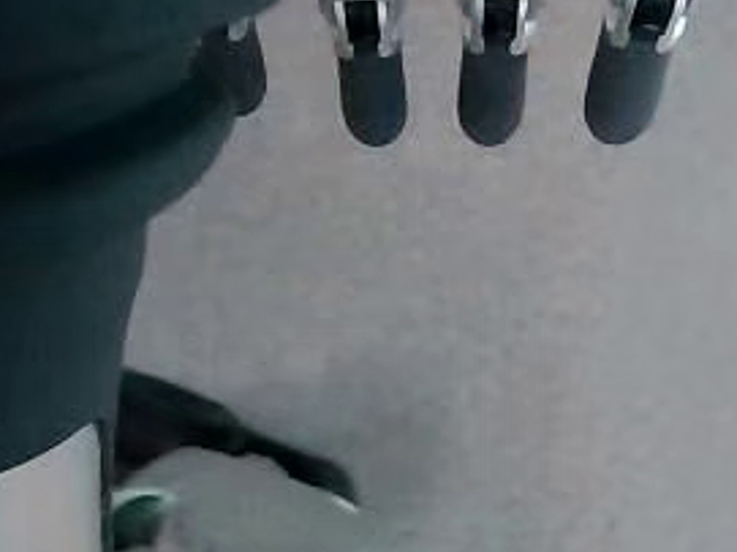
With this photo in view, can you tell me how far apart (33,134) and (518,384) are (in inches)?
21.63

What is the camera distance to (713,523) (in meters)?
0.58

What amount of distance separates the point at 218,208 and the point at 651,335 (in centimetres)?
31.7

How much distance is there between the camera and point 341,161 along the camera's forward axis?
1.992ft

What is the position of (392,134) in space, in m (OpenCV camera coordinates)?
(0.006, -0.031, 0.191)

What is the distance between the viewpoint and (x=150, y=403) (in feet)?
1.83

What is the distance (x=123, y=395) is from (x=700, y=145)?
0.44 meters

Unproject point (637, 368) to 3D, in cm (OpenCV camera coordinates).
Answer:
(19.1, 6.6, 59.7)

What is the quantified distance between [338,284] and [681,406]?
0.844ft

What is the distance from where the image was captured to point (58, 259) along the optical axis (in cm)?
6.8

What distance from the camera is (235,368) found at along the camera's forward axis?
1.897ft

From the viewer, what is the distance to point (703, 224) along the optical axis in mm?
618

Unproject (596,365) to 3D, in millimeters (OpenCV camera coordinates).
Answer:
(161, 64, 596)

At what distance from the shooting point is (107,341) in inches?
3.09

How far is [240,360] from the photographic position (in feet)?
1.90

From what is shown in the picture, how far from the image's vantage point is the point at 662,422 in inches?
23.32
